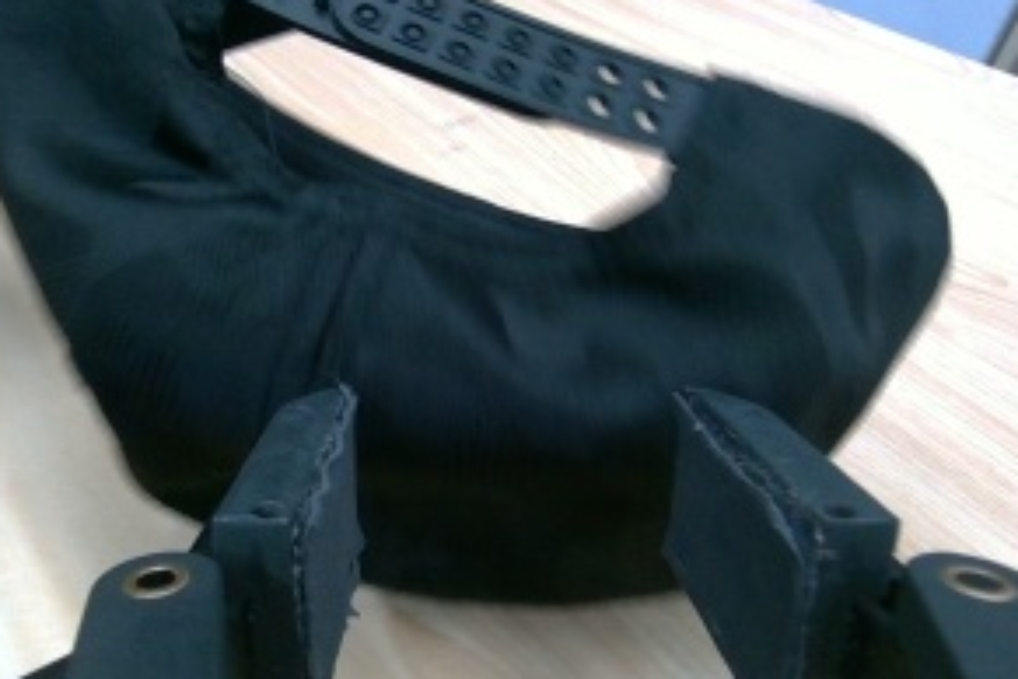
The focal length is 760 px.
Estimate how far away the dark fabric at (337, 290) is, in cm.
15.9
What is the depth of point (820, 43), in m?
0.459
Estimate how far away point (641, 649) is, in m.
0.211
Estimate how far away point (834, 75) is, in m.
0.432
